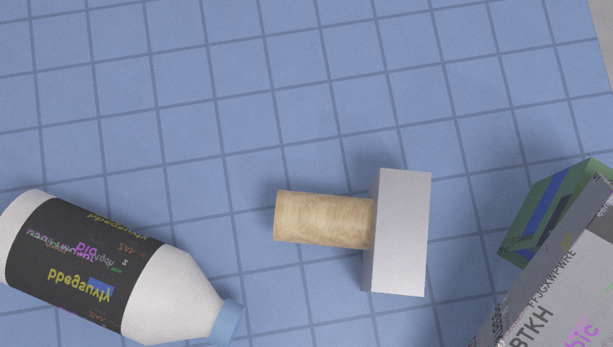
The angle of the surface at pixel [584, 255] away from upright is 61°.
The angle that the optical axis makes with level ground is 79°.
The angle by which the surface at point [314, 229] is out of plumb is 60°.
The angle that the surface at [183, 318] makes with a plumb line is 56°.
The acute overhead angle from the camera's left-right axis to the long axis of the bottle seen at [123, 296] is 22°.
